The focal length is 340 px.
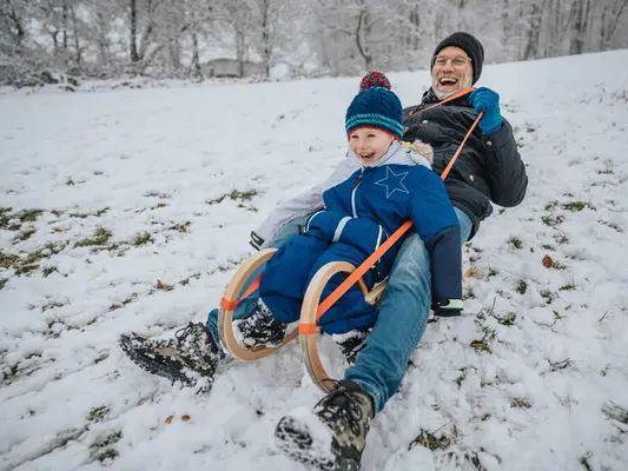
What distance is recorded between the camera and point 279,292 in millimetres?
1861

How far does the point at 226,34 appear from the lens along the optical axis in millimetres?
22162

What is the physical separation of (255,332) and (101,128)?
7.56m

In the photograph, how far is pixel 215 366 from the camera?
6.78 ft

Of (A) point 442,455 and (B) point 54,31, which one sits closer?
(A) point 442,455

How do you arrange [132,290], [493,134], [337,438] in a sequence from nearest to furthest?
[337,438]
[493,134]
[132,290]

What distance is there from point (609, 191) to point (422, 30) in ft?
78.8

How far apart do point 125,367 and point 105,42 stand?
23.0 m

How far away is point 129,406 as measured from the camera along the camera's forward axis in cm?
199

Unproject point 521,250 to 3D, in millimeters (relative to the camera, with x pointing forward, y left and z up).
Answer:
(2989, -1873, -134)

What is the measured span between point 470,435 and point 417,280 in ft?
2.58

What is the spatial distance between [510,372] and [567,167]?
3.42 m

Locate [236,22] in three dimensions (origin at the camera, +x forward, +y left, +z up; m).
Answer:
(20.94, 4.69, 12.95)

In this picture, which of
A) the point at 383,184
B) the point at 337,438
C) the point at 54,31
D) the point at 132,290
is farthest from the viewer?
the point at 54,31

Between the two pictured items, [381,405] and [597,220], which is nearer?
[381,405]

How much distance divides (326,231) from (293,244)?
8.2 inches

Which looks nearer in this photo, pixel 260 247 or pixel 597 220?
pixel 260 247

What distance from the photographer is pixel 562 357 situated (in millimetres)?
1973

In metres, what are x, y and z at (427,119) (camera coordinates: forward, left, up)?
(3.06, -1.04, 1.06)

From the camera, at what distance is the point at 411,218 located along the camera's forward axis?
6.55 feet

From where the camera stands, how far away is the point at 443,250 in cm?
185

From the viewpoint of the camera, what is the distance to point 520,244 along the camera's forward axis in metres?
3.07

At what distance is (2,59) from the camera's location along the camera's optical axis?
42.5 feet
